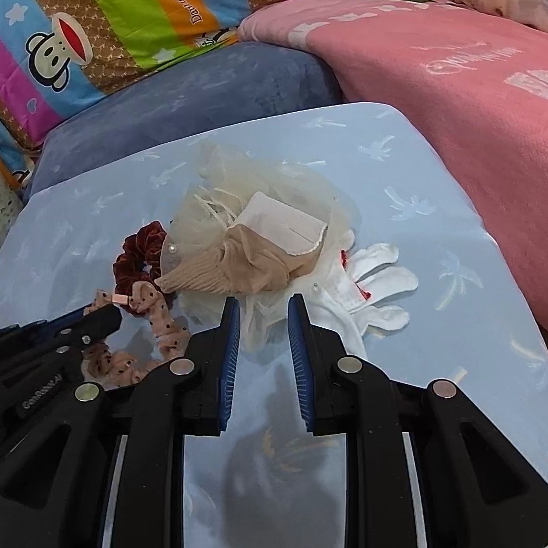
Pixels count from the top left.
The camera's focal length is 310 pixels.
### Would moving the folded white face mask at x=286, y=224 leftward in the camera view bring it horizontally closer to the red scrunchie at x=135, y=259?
yes

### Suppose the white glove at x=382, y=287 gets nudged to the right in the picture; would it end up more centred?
no

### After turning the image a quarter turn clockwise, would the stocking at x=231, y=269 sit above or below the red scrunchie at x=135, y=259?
below

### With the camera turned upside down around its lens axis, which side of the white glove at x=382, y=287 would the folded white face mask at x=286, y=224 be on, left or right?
right

